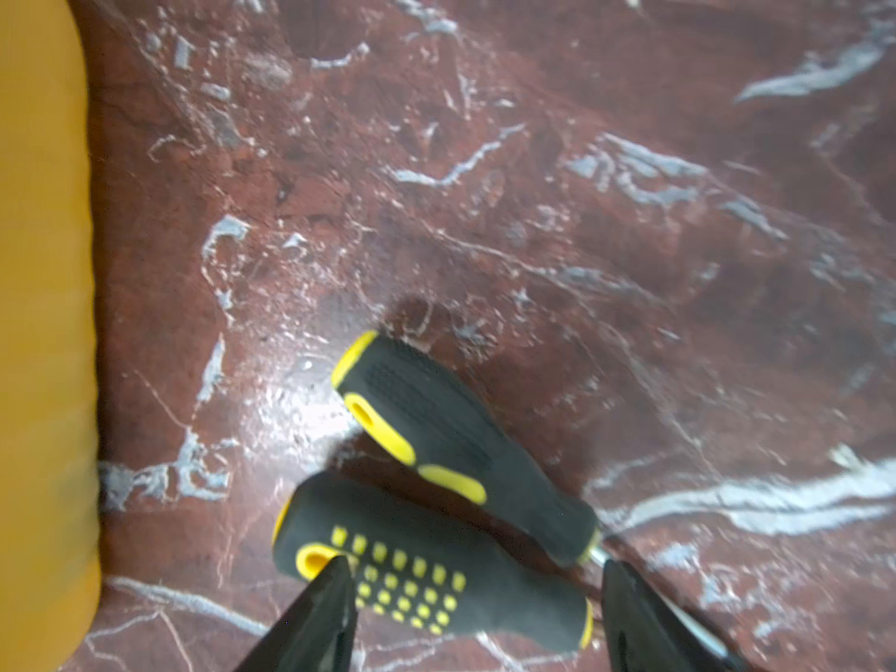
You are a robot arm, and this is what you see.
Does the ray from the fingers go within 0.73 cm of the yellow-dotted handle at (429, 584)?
no
